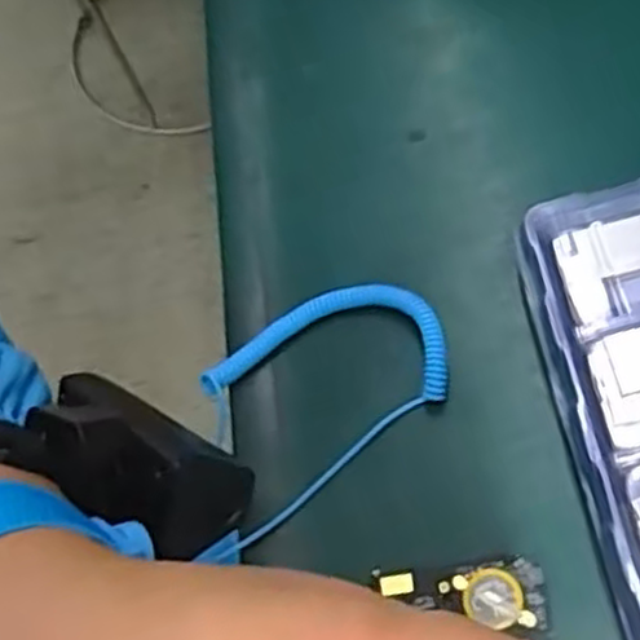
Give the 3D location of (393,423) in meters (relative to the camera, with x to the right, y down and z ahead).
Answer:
(0.029, 0.039, 0.353)

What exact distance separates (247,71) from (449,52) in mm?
100

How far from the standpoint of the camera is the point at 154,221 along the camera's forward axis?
51.87 inches

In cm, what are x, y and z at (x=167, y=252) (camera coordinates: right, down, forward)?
(-20.9, -9.7, 131.2)

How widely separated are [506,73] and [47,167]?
3.509 ft

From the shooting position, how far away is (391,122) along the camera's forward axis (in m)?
0.410

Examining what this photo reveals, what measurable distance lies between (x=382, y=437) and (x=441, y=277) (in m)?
0.072

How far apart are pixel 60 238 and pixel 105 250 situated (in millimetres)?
65

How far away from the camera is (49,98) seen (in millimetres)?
1410

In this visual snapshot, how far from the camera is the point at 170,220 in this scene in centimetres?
131.3

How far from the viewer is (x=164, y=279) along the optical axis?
130.4 cm

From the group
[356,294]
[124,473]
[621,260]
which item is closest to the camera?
[124,473]

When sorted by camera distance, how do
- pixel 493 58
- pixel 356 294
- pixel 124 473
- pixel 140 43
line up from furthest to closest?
pixel 140 43, pixel 493 58, pixel 356 294, pixel 124 473

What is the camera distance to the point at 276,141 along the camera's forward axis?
1.390 feet

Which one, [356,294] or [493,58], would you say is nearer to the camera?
[356,294]

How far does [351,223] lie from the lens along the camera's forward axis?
1.316ft

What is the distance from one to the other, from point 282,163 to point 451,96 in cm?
8.4

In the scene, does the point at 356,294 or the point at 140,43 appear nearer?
the point at 356,294

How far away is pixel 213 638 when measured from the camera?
17.6 centimetres

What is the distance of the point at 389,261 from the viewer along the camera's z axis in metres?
0.387

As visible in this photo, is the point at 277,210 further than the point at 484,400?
Yes

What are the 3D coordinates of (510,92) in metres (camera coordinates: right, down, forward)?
(0.086, -0.104, 0.402)

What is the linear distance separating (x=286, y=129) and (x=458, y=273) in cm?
11.2
